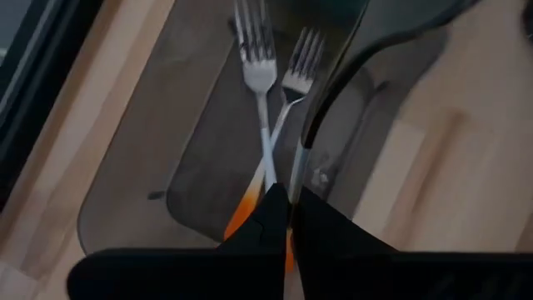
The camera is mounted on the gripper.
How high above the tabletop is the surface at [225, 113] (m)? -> 0.000
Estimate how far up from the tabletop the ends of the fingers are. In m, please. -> 0.103
